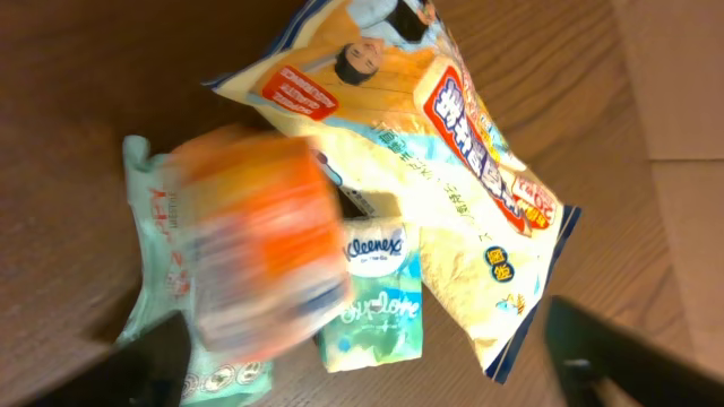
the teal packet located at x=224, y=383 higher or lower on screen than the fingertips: Lower
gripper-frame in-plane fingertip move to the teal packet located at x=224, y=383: Left by 5.8 cm, down by 6.5 cm
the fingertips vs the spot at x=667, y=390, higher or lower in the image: Higher
